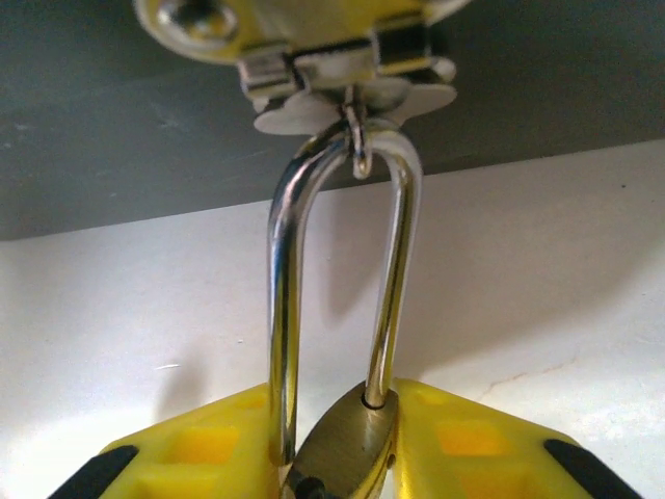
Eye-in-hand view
(1) With respect to the silver clasp seen at column 333, row 67, does the small brass padlock seen at column 351, row 442 appear down or up in the frame?
Solution: Down
(2) To reach the silver clasp seen at column 333, row 67, which is stationary, would the small brass padlock seen at column 351, row 442 move closer to the camera or farther from the camera?
Solution: Closer
